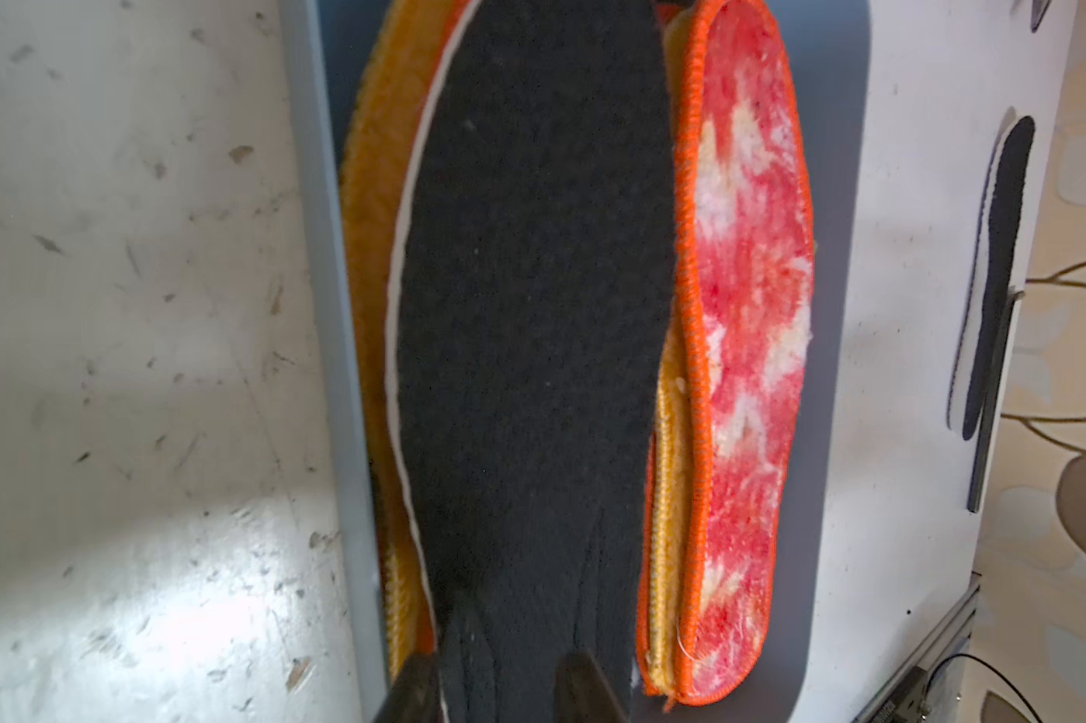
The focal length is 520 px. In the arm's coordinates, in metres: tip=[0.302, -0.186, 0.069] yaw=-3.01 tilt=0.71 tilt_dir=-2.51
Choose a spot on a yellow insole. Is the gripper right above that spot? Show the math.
Yellow insole: at (371, 243)
Spot straight below the gripper: (462, 640)
Error right in the image ≈ -0.007 m
Error up in the image ≈ 0.076 m
Image right, in the arm's axes = (cos(yaw), sin(yaw)) = (cos(-3.01), sin(-3.01)) = (-0.991, -0.131)
Image up, in the arm's axes = (-sin(yaw), cos(yaw)) = (0.131, -0.991)
Move = error right · image right + error up · image up = -0.007 · (-0.991, -0.131) + 0.076 · (0.131, -0.991) = (0.017, -0.074) m
Target = tip + move = (0.302, -0.186) + (0.017, -0.074) = (0.319, -0.260) m
Distance to move = √(0.017² + (-0.074)²) = 0.076 m
Lined up (within 0.02 m)? 0.076 ≥ 0.02, so no
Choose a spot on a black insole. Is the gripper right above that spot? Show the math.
Black insole: at (532, 285)
Spot straight below the gripper: (462, 640)
Error right in the image ≈ 0.019 m
Error up in the image ≈ 0.067 m
Image right, in the arm's axes = (cos(yaw), sin(yaw)) = (cos(-3.01), sin(-3.01)) = (-0.991, -0.131)
Image up, in the arm's axes = (-sin(yaw), cos(yaw)) = (0.131, -0.991)
Move = error right · image right + error up · image up = 0.019 · (-0.991, -0.131) + 0.067 · (0.131, -0.991) = (-0.010, -0.069) m
Target = tip + move = (0.302, -0.186) + (-0.010, -0.069) = (0.292, -0.255) m
Distance to move = √((-0.010)² + (-0.069)²) = 0.070 m
Lined up (within 0.02 m)? 0.070 ≥ 0.02, so no
